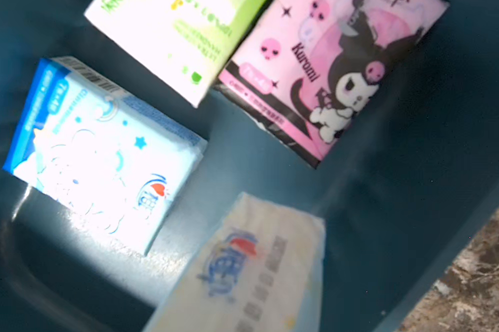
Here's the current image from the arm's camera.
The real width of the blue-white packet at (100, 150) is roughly 3 inches.
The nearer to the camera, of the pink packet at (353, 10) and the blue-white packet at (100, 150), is the pink packet.
